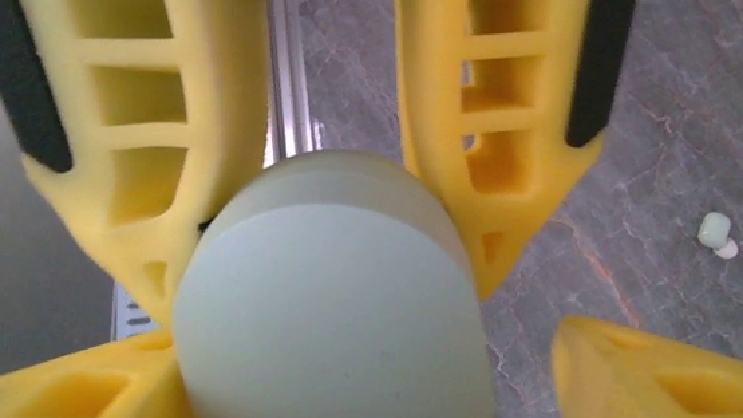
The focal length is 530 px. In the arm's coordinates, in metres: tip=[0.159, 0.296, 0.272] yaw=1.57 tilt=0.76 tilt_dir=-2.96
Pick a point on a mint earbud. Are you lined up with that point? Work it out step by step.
Mint earbud: pixel (716, 229)
Going straight down, the gripper lands at: (391, 341)
Offset right in the picture ≈ 0.155 m
Offset up in the picture ≈ 0.046 m
Picture right, in the arm's axes = (cos(yaw), sin(yaw)) = (cos(1.57), sin(1.57)) = (0.001, 1.000)
Picture up, in the arm's axes = (-sin(yaw), cos(yaw)) = (-1.000, 0.001)
Move = offset right × picture right + offset up × picture up = 0.155 × (0.001, 1.000) + 0.046 × (-1.000, 0.001) = (-0.046, 0.155) m
New position = tip + move = (0.159, 0.296) + (-0.046, 0.155) = (0.113, 0.451) m
Length of the move = √((-0.046)² + 0.155²) = 0.162 m
Lined up (within 0.02 m)? 0.162 ≥ 0.02, so no
